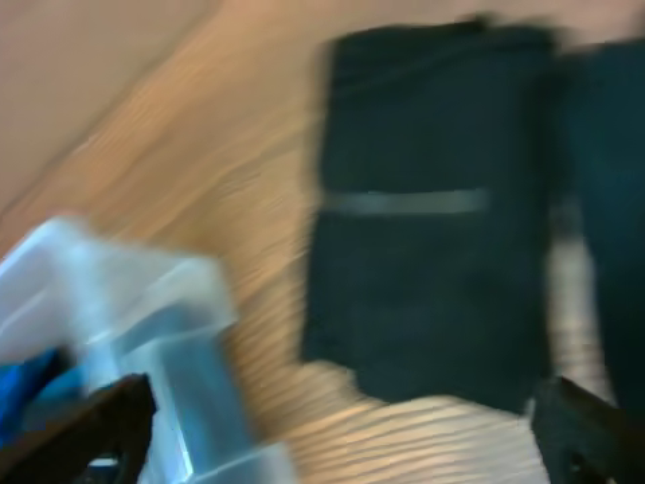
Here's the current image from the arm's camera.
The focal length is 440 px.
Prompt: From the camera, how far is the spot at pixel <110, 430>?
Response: Looks like 8.0 cm.

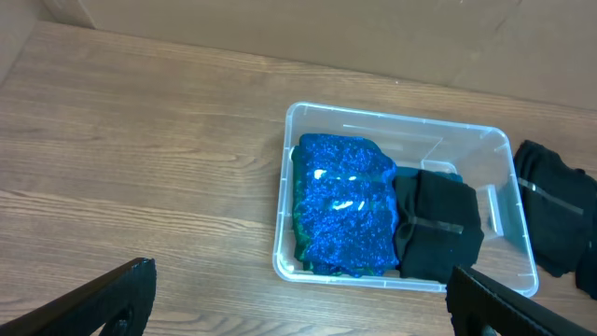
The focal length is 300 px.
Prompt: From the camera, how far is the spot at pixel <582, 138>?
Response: Looks like 71.9 cm.

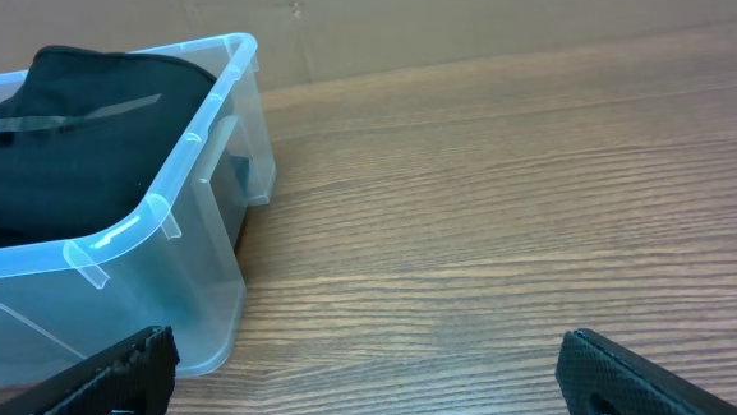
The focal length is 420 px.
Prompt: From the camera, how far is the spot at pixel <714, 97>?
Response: Looks like 41.9 cm.

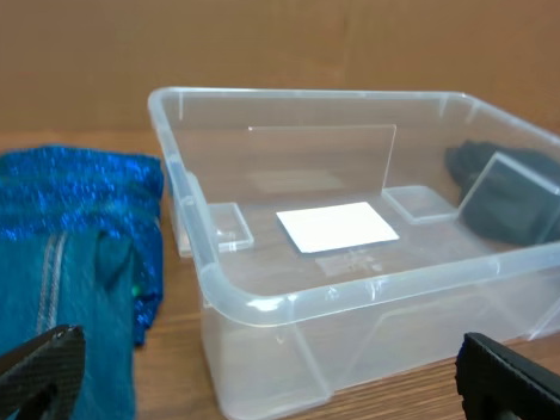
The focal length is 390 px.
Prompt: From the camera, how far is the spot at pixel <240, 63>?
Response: Looks like 59.4 cm.

